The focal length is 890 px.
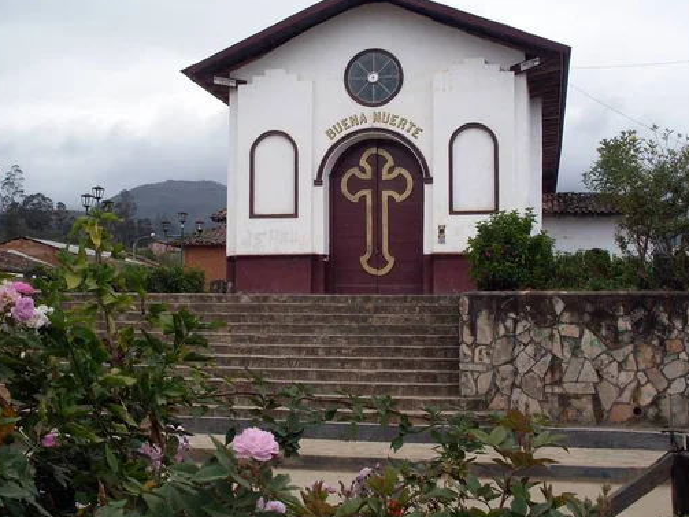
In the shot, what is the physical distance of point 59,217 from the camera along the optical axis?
233 feet

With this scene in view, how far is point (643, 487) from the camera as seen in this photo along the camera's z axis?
3021 mm

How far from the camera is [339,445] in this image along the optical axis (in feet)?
32.6

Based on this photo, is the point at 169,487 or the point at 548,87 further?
the point at 548,87

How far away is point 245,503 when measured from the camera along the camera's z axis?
83.2 inches

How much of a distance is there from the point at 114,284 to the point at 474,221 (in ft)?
48.4

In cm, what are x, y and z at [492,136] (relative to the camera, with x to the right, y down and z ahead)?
(290, -239, 1753)

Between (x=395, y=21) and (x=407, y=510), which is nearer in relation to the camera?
(x=407, y=510)

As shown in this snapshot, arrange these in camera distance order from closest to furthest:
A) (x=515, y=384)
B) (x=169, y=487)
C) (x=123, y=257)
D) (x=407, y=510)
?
1. (x=169, y=487)
2. (x=407, y=510)
3. (x=123, y=257)
4. (x=515, y=384)

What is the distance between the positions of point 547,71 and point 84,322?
15843 mm

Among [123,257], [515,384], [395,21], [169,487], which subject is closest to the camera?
[169,487]

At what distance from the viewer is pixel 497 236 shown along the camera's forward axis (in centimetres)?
1313

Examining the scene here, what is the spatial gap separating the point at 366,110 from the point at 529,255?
6477mm

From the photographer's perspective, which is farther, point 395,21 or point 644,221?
point 395,21

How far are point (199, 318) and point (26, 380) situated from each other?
61 centimetres

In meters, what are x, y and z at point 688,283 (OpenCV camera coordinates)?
(4.68, 0.33, 12.23)

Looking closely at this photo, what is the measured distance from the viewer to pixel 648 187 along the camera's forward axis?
1236cm

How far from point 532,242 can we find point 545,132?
10139mm

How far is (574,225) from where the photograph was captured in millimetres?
29070

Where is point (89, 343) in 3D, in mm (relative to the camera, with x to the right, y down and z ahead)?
(-802, 267, 2799)

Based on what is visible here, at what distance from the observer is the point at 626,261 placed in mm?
13361

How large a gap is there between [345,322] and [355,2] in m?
7.34

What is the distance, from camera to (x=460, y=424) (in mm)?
3198
